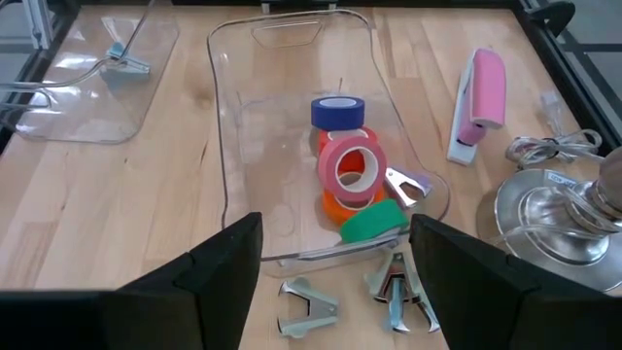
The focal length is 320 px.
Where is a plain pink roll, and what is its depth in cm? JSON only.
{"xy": [360, 191], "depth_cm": 29.4}
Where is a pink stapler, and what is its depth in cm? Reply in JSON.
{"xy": [480, 101], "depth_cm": 33.2}
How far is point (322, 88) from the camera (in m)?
0.426
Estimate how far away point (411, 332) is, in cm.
28.1
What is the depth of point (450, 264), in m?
0.081
